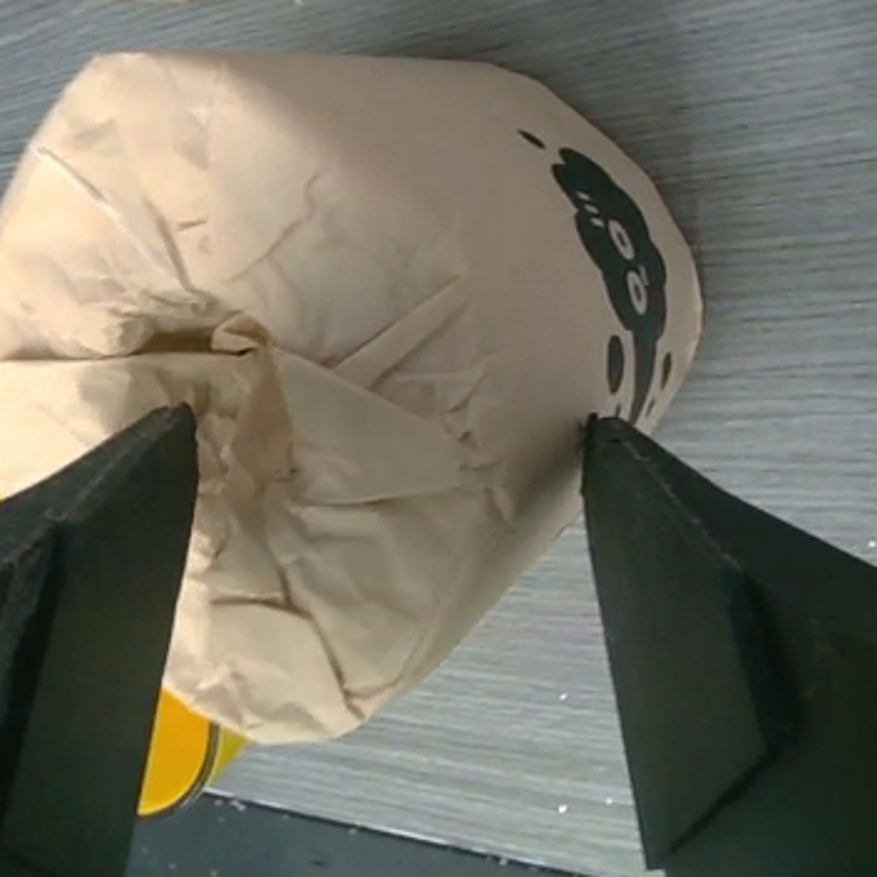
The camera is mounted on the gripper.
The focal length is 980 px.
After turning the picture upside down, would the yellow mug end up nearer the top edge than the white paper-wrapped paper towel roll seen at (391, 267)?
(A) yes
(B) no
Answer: (A)
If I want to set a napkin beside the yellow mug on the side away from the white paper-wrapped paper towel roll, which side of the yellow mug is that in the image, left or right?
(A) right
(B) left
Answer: (B)
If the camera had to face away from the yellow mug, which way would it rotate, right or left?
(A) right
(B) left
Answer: (A)
